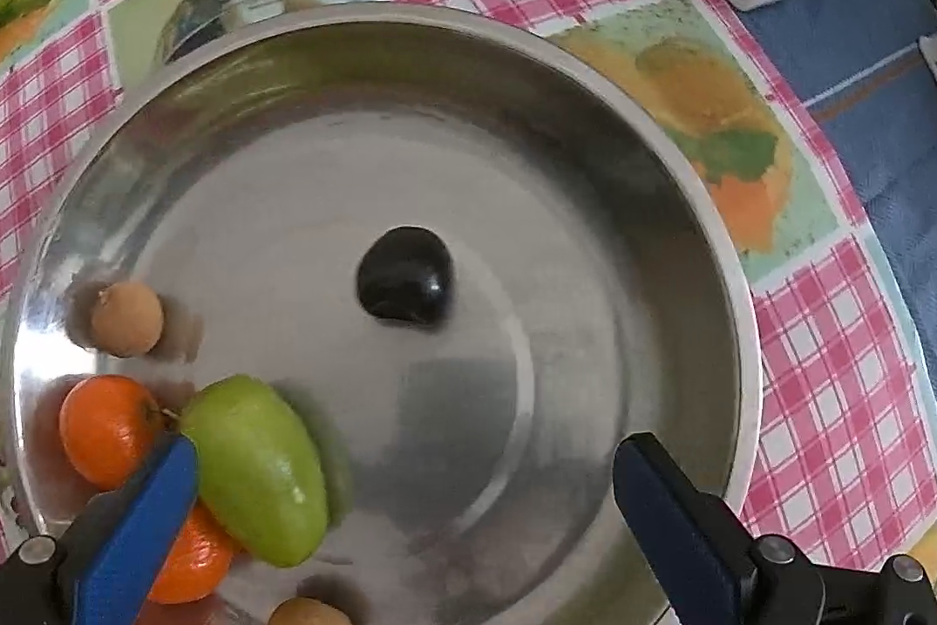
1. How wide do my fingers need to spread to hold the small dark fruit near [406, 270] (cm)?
2.6 centimeters
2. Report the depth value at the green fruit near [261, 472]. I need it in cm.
12.7 centimeters
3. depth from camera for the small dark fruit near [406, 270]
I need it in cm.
14.2 centimeters
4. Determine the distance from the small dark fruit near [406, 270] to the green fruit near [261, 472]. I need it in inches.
2.6 inches
